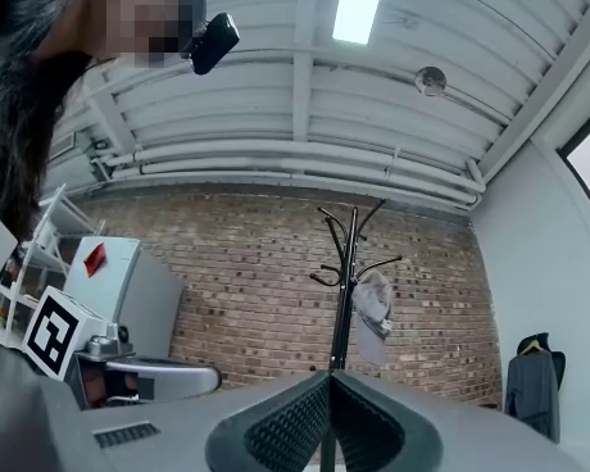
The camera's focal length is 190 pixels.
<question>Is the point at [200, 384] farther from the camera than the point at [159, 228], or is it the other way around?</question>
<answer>point at [159, 228]</answer>
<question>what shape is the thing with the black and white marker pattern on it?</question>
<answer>a cube</answer>
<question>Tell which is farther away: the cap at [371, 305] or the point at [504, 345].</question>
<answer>point at [504, 345]</answer>
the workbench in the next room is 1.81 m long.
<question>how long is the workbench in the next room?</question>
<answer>1.81 m</answer>
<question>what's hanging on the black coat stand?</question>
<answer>a grey cap</answer>
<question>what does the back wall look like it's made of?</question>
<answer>brick</answer>
